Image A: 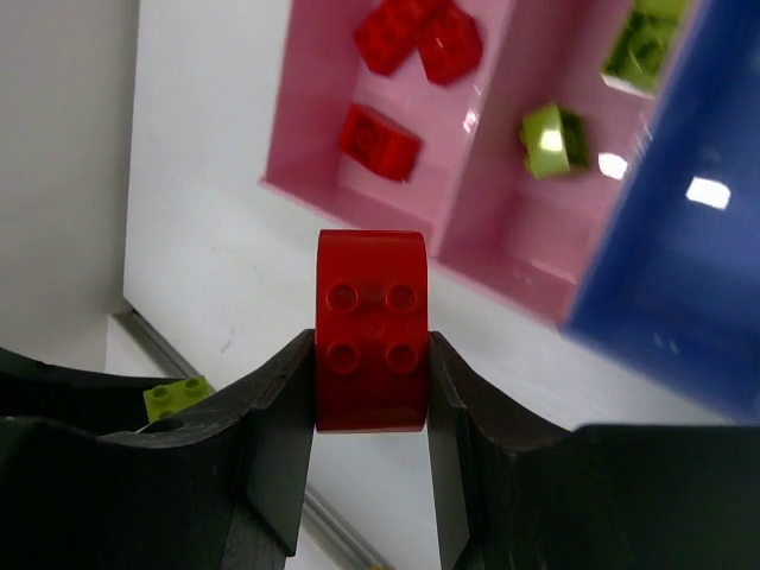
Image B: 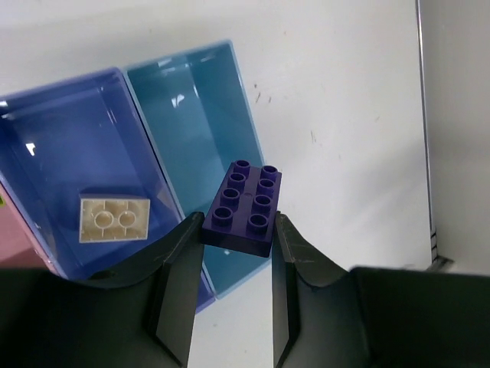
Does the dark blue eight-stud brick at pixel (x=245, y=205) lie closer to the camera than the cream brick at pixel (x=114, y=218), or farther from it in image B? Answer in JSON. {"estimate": "closer"}
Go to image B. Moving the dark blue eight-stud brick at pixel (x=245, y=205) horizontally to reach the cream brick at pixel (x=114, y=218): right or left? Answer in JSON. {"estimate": "left"}
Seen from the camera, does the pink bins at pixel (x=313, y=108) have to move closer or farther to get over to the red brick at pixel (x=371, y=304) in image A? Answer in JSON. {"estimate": "closer"}
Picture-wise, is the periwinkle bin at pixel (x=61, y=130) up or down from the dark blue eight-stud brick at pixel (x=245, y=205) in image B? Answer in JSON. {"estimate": "up"}
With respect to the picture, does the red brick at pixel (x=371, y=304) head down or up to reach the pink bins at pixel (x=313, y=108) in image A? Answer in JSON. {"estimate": "up"}
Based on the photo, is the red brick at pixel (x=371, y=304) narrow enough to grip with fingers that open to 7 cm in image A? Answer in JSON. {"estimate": true}
